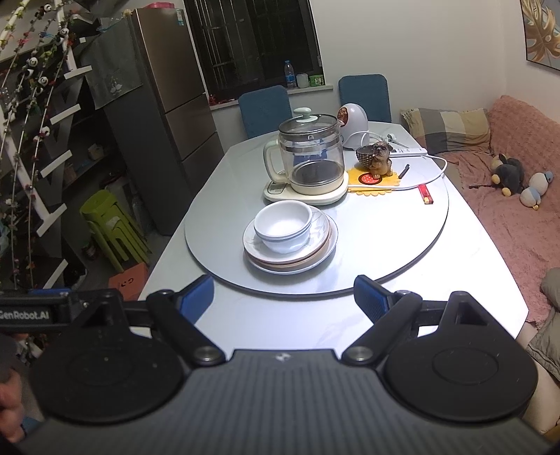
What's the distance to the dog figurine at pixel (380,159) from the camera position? 70.0 centimetres
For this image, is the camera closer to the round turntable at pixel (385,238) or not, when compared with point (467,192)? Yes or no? yes
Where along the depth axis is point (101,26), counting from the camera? 105.1 centimetres
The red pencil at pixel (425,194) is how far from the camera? 62.7 centimetres
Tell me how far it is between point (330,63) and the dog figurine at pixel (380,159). 135.7 centimetres
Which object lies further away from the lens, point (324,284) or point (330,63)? point (330,63)
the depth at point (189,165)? 169.5 centimetres
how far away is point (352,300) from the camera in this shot 45.6 centimetres
